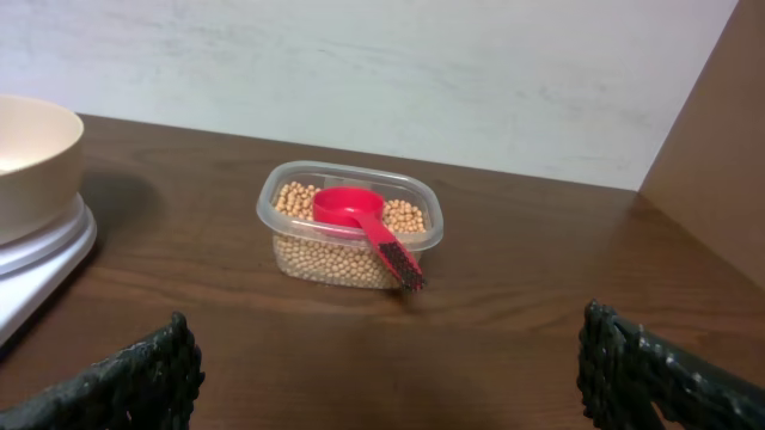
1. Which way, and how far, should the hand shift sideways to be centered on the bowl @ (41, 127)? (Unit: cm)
29 cm to the left
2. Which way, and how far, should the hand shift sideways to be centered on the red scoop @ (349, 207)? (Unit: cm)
3 cm to the left
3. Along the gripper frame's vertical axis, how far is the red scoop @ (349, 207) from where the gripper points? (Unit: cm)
7 cm down
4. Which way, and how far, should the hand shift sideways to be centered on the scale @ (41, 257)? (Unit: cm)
24 cm to the left
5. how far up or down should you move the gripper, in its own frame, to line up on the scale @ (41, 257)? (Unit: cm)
7 cm down
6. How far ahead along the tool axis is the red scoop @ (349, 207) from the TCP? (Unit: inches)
10 in
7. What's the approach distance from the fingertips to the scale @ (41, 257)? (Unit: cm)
17 cm
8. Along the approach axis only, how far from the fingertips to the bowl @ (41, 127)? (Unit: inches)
10 in
